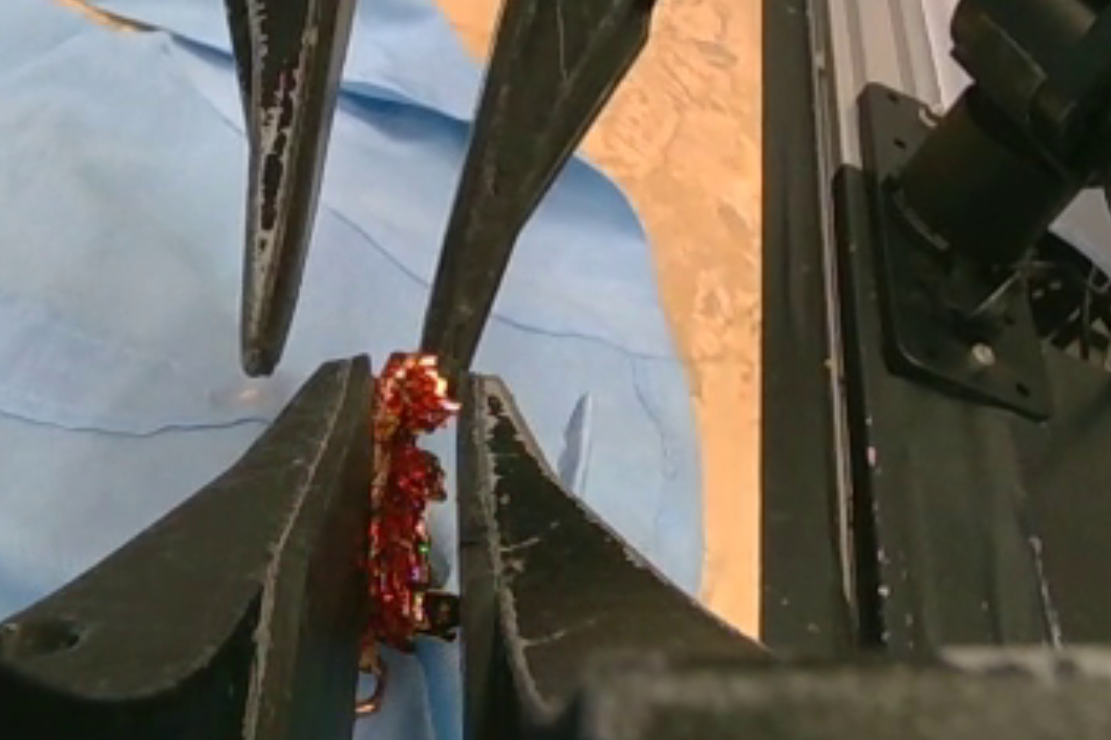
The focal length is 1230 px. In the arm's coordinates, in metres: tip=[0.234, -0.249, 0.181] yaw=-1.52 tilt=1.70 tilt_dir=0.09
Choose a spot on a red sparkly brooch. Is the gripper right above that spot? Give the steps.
Red sparkly brooch: pixel (398, 480)
Spot straight below the gripper: (415, 395)
Offset right in the picture ≈ -0.002 m
Offset up in the picture ≈ -0.016 m
Picture right, in the arm's axes = (cos(yaw), sin(yaw)) = (cos(-1.52), sin(-1.52)) = (0.051, -0.999)
Picture up, in the arm's axes = (-sin(yaw), cos(yaw)) = (0.999, 0.051)
Move = offset right × picture right + offset up × picture up = -0.002 × (0.051, -0.999) + (-0.016) × (0.999, 0.051) = (-0.016, 0.001) m
New position = tip + move = (0.234, -0.249) + (-0.016, 0.001) = (0.218, -0.248) m
Length of the move = √((-0.016)² + 0.001²) = 0.016 m
Lined up (within 0.02 m)? 0.016 < 0.02, so yes
